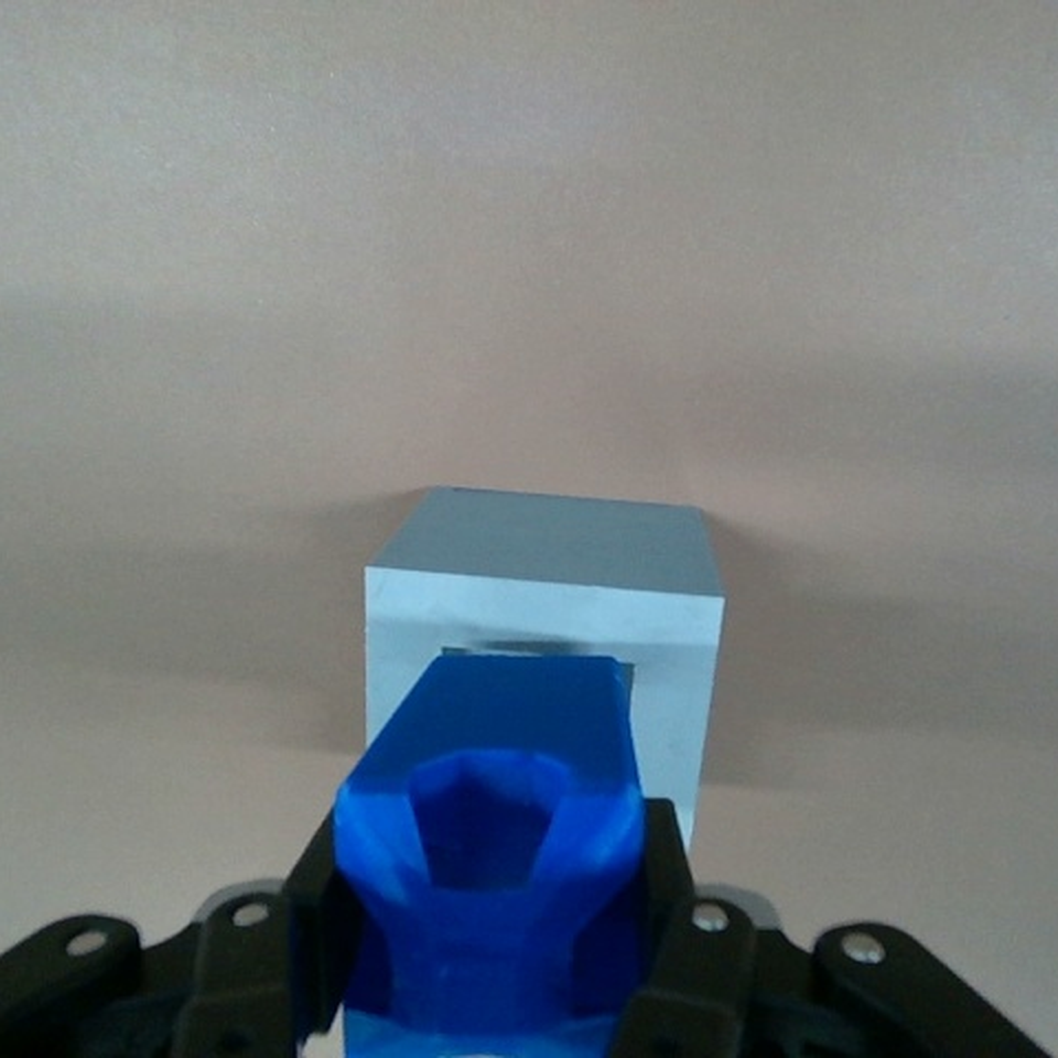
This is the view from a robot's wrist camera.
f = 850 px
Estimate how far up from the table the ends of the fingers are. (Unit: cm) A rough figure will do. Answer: approximately 14 centimetres
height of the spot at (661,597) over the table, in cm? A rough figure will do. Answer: approximately 8 centimetres
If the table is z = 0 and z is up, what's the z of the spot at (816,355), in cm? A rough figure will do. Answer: approximately 0 centimetres
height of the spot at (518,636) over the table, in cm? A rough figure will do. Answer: approximately 8 centimetres
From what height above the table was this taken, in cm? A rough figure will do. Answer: approximately 27 centimetres
